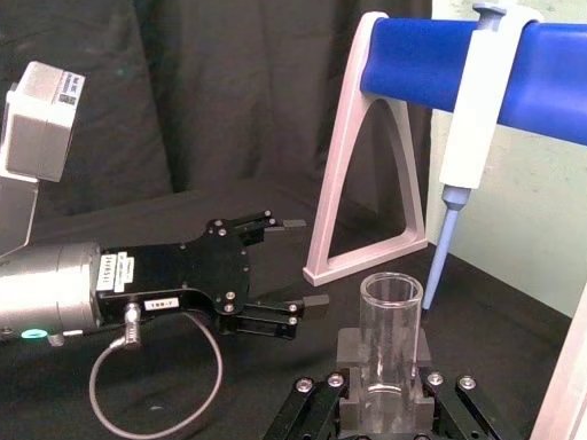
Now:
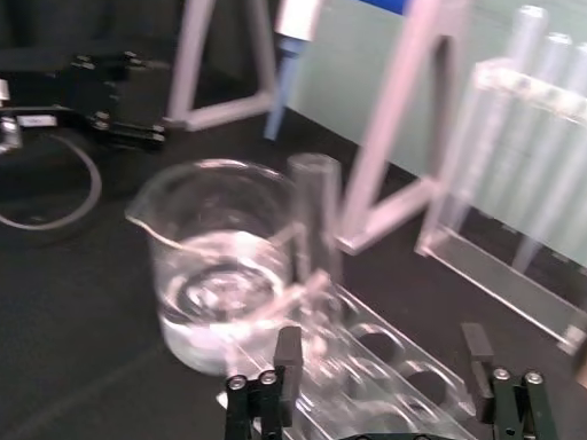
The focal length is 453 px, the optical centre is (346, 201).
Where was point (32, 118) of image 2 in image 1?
[157, 302]
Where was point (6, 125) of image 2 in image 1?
[129, 315]
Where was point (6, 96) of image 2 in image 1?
[132, 279]
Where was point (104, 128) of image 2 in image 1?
[231, 313]
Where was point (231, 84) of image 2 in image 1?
[372, 220]
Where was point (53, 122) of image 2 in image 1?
[179, 303]
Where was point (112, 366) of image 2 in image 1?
out of view
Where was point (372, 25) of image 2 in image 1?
[525, 144]
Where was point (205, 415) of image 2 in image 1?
out of view
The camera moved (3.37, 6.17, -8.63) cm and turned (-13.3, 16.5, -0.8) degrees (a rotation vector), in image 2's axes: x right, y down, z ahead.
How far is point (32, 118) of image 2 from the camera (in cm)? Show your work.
Match in image 1: (157, 302)
Lens distortion: small
Without the rotation = (157, 302) rotated by (13.3, -16.5, 0.8) degrees = (-16, 199)
Parallax in y = 199 - 118 = 81 px
Pixels from centre = 199 - 201 = -2 px
Depth = (focal length * move down - pixels from centre * move ahead) / parallax = (453 * 6.17 - (-2) * (-8.63)) / 81 = (2795.01 - 17.26) / 81 = 2777.75 / 81 = 34.3 cm
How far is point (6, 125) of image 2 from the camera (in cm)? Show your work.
Match in image 1: (129, 315)
Lens distortion: small
Without the rotation = (129, 315) rotated by (13.3, -16.5, 0.8) degrees = (-53, 214)
Parallax in y = 214 - 125 = 89 px
Pixels from centre = 214 - 201 = 13 px
Depth = (focal length * move down - pixels from centre * move ahead) / parallax = (453 * 6.17 - 13 * (-8.63)) / 89 = (2795.01 - (-112.19)) / 89 = 2907.2 / 89 = 32.7 cm
